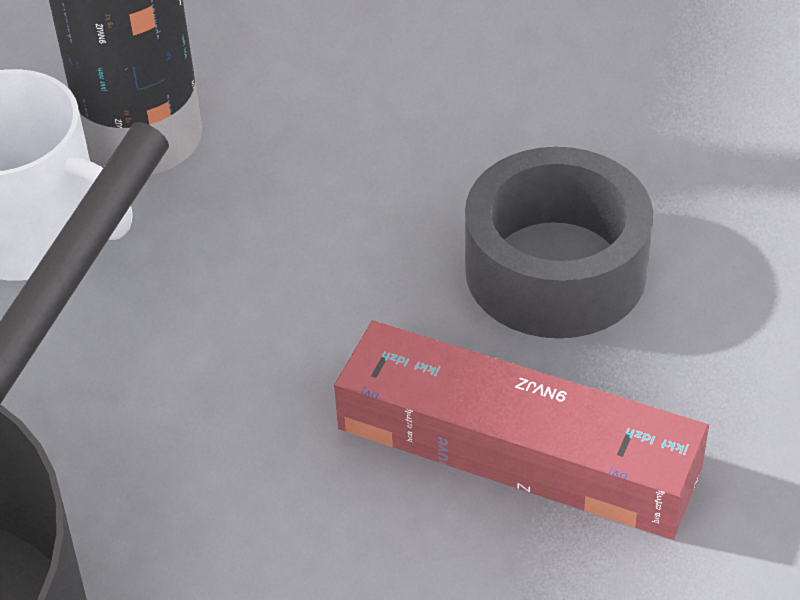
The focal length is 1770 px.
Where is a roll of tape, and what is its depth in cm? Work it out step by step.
Pixel: (557, 199)
Edges: (559, 147), (559, 338)
Size in the image = 338 - 147 = 191 px
True size ≈ 11.4 cm
Distance from the camera = focal length * true size / size in the image = 1770 * 11.4 / 191 = 105.6 cm
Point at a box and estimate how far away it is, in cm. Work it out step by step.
Pixel: (522, 428)
Edges: (344, 367), (695, 483)
Size in the image = sqrt((695 - 344)^2 + (483 - 367)^2) = 370 px
True size ≈ 19.0 cm
Distance from the camera = focal length * true size / size in the image = 1770 * 19.0 / 370 = 90.9 cm
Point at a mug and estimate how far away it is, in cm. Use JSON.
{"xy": [45, 180], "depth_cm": 98.2}
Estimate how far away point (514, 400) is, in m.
0.908
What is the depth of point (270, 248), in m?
1.040
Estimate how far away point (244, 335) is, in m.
0.995
